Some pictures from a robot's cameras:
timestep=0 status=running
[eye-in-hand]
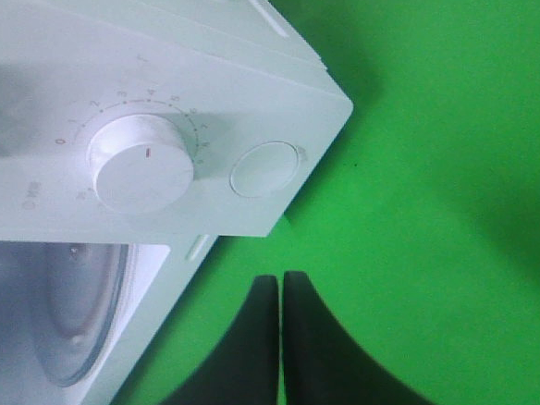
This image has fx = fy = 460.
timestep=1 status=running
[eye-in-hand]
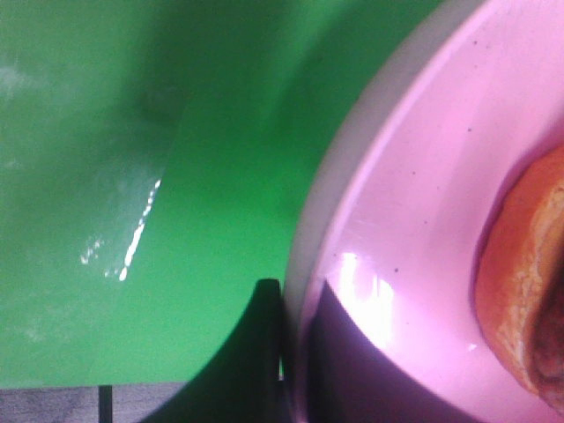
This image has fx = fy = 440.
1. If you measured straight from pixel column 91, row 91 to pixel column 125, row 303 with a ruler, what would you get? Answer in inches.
roughly 3.2 inches
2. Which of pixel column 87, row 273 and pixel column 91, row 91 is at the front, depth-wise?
pixel column 91, row 91
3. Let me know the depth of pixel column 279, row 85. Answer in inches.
roughly 6.3 inches
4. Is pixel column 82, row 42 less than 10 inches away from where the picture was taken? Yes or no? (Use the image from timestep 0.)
yes
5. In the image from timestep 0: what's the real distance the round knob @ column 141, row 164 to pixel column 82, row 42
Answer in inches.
roughly 1.7 inches
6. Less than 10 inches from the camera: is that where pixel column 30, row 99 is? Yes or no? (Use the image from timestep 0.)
yes
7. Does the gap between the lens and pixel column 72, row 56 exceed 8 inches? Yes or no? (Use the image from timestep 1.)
no
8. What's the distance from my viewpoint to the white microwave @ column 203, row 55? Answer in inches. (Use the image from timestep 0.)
roughly 6.4 inches
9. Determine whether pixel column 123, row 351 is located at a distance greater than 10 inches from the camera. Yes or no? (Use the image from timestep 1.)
no
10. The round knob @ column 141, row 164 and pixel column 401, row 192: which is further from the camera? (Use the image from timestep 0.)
pixel column 401, row 192
